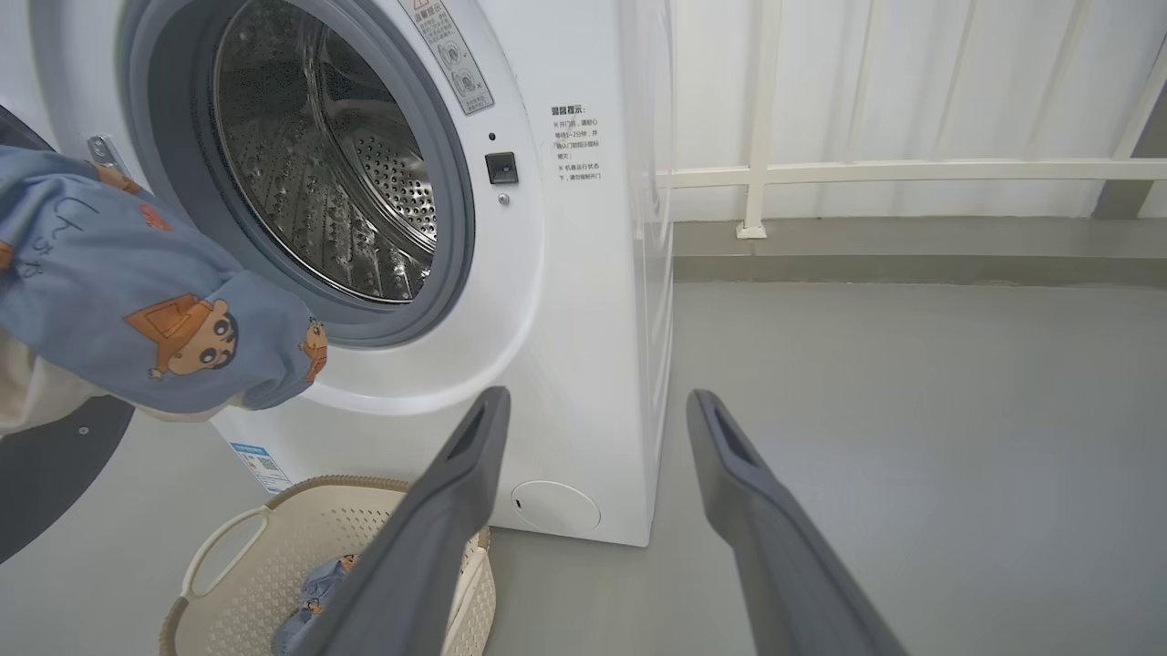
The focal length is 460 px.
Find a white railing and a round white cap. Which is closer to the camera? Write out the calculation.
White railing: at (912, 170), depth ~ 98.0 cm
Round white cap: at (555, 507), depth ~ 51.2 cm
Compare the depths: 51.2 < 98.0
Answer: round white cap
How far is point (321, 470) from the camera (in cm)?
58.5
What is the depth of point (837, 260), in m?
1.006
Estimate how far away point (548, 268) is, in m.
0.345
